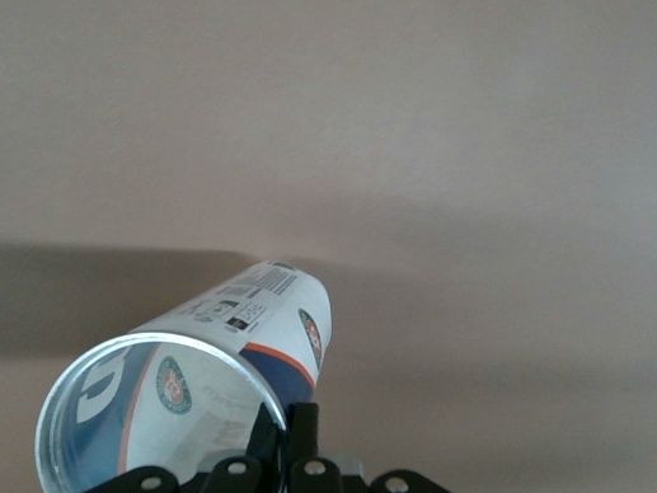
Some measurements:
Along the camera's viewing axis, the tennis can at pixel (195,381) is 0.220 m out.
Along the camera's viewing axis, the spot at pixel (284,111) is 0.351 m out.
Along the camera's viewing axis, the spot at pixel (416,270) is 0.415 m out.
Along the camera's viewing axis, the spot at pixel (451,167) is 0.407 m out.
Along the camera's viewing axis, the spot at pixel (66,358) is 0.330 m out.
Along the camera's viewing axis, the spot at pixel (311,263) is 0.381 m out.
